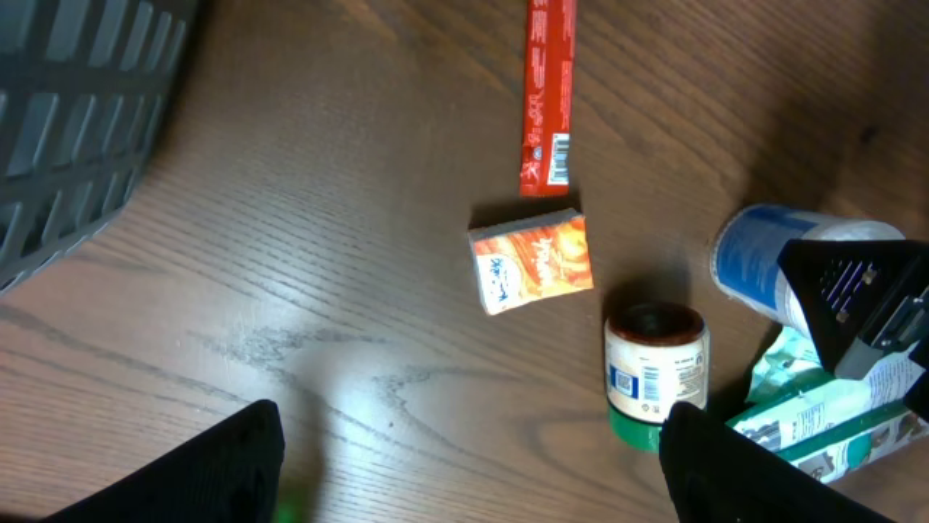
Report the depth value at the red stick pack.
a: 0.05m
b: 0.28m
c: 0.15m
d: 0.08m
Answer: b
the orange packet, width
a: 0.27m
b: 0.14m
c: 0.07m
d: 0.53m
Answer: c
how far away is the green lid from the camera in this shot
a: 0.32m
b: 0.18m
Answer: a
